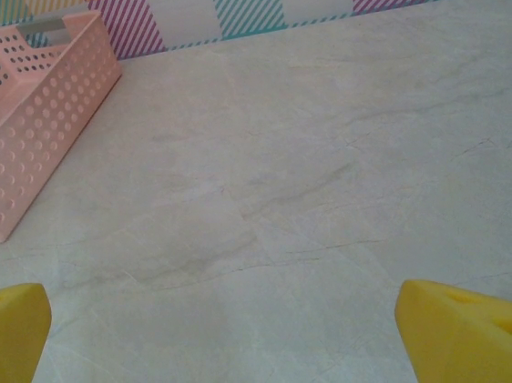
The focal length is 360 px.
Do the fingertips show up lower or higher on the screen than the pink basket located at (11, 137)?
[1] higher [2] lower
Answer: 2
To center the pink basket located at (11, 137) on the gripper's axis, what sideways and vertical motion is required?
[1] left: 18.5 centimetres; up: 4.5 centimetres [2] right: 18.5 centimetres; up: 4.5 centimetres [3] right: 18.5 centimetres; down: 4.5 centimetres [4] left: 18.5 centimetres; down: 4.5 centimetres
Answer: 4
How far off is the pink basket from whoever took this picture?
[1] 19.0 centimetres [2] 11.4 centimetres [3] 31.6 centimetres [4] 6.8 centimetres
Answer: 3
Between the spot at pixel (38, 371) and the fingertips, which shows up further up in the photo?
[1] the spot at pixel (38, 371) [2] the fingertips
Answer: 2
